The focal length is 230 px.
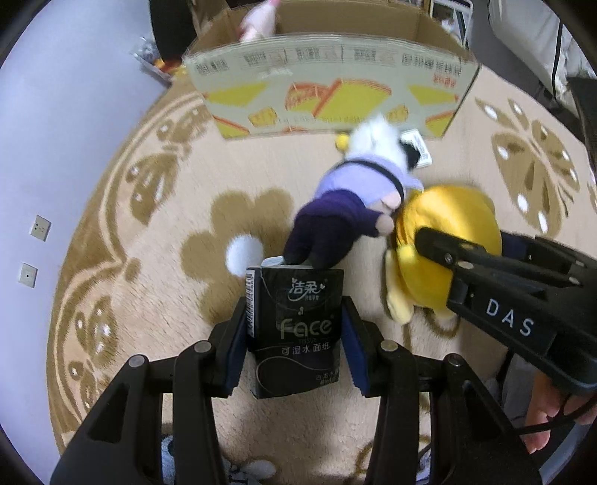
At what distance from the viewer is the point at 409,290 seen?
0.131 metres

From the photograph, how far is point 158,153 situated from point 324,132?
0.691 ft

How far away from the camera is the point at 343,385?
0.143 meters

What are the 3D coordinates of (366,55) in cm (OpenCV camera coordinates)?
(5.2, -13.7, 12.0)

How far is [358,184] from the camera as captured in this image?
0.127 meters

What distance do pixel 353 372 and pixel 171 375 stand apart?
70 millimetres

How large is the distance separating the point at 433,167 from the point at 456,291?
0.540 ft

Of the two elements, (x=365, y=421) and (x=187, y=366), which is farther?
(x=365, y=421)

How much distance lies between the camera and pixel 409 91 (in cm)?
14.8

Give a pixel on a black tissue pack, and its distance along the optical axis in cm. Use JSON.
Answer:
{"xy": [294, 328], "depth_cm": 9.8}

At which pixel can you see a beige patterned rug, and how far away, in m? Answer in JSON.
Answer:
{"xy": [149, 224], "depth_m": 0.203}

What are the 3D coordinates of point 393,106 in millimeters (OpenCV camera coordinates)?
(89, -125, 168)

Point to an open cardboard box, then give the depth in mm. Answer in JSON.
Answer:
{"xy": [328, 90], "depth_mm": 160}

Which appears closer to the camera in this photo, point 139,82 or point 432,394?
point 432,394

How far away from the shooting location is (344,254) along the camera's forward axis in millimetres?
111

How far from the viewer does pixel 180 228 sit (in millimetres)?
193

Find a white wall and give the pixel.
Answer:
[55,131]

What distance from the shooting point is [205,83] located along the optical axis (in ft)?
0.475

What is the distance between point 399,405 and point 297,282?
0.218 feet

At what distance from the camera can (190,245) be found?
185 millimetres

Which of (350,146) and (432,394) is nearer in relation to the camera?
(432,394)
